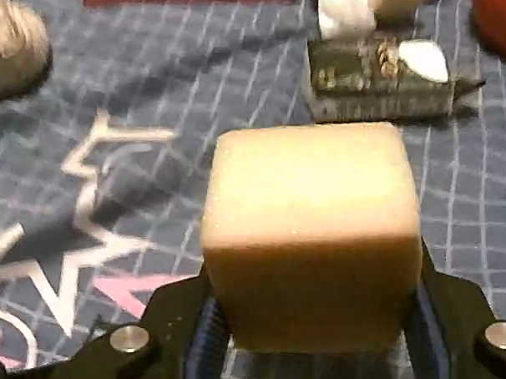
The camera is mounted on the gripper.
Q: If a vertical crop line were drawn between the grey crumpled ball and the dark packet at pixel x=382, y=77, which side, left or right, should you keep to retain the dark packet at pixel x=382, y=77?
A: right
Q: In pixel coordinates where y counts downward from the top row, which of the pale yellow sponge block at pixel x=311, y=235 or the grey crumpled ball has the smaller y value?
A: the grey crumpled ball
Q: Which side of the grey crumpled ball do I nudge, right or left, so it ends up farther from the middle of the image?
A: right
Q: Rotating the picture 90 degrees counterclockwise, which would sit farther left, the pale yellow sponge block at pixel x=311, y=235 or the grey crumpled ball?
A: the grey crumpled ball
Q: Which half of the photo should I crop off to remove the dark packet at pixel x=382, y=77, right or left?
A: right
